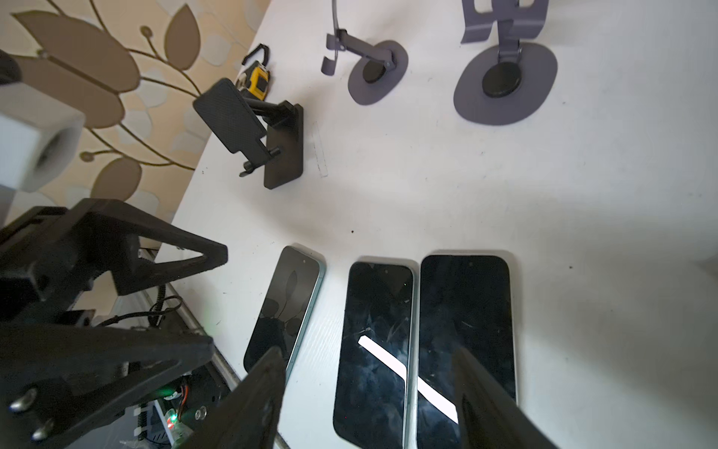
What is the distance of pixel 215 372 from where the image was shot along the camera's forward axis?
12.76 inches

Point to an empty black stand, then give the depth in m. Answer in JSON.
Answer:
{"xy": [252, 128], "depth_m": 0.302}

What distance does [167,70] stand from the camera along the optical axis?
1.601 ft

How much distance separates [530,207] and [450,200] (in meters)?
0.06

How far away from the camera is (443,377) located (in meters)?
0.19

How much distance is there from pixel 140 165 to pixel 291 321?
1.550 feet

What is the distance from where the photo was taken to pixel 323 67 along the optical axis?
0.29 metres

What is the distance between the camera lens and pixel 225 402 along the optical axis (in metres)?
0.07

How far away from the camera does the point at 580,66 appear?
209 millimetres

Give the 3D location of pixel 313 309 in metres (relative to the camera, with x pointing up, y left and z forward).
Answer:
(-0.096, 0.060, 0.280)

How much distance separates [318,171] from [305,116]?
0.326 ft

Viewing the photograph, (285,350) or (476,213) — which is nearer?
(476,213)

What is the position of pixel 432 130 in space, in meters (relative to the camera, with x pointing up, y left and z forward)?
(0.085, -0.067, 0.262)

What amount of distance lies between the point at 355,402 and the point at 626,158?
0.28 m

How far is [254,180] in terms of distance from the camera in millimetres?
398

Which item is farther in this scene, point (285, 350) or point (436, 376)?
point (285, 350)

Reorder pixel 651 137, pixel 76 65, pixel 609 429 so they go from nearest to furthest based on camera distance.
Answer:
pixel 609 429, pixel 651 137, pixel 76 65

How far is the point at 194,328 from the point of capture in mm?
372
